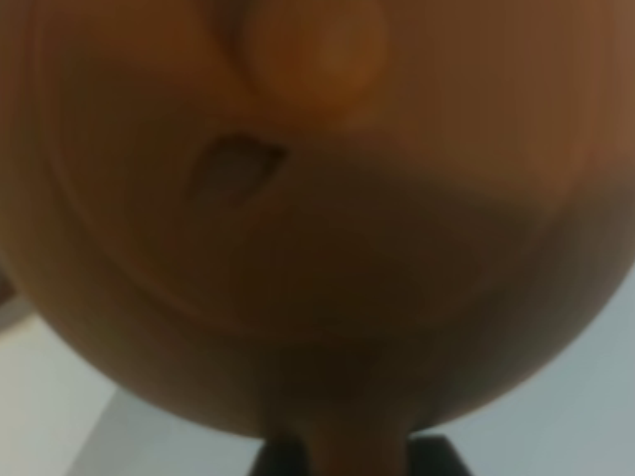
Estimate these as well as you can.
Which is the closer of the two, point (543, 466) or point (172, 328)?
Point (172, 328).
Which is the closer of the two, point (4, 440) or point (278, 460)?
Point (278, 460).
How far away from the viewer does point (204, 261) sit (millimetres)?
102mm.
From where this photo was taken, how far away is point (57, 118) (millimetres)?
100mm.
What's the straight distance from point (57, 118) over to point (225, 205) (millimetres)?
19mm.
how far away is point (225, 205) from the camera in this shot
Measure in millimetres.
102mm.
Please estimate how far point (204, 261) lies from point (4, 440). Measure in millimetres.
323mm.
